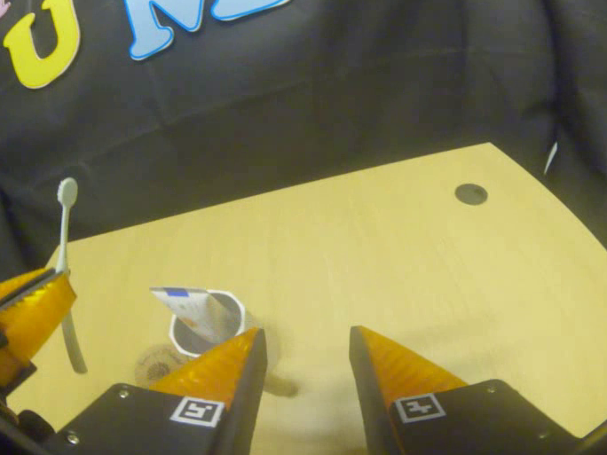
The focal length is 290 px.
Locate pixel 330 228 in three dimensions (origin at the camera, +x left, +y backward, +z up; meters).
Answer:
(-0.041, -0.429, -0.002)

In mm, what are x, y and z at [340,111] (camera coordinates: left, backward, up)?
(-71, -501, 252)

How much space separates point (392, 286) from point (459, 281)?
0.082 meters

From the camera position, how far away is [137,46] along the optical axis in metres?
0.399

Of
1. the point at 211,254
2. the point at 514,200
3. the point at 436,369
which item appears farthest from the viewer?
the point at 211,254

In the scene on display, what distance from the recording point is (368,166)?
1.894 feet

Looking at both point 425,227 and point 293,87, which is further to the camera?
point 293,87

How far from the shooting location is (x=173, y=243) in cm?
50.2

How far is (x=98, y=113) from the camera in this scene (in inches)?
19.57

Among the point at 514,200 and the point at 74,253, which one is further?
the point at 74,253

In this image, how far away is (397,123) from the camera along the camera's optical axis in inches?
20.28

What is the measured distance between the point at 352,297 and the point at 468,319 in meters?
0.140

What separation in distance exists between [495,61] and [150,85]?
2.411 ft

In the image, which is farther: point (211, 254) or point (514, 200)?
point (211, 254)

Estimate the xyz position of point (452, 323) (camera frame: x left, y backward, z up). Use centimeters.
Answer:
(-15.9, -26.3, -12.1)

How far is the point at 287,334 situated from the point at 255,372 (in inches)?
8.44

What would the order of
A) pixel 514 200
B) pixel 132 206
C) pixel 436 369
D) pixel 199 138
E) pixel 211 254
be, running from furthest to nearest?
pixel 132 206 > pixel 199 138 > pixel 211 254 > pixel 514 200 > pixel 436 369

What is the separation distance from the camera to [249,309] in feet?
1.157

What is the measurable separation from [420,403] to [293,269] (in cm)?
32.3

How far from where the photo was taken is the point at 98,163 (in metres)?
0.572

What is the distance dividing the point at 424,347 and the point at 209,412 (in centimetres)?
25.4

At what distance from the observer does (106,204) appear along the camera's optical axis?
0.635 metres

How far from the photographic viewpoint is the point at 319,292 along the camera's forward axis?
34.8 cm
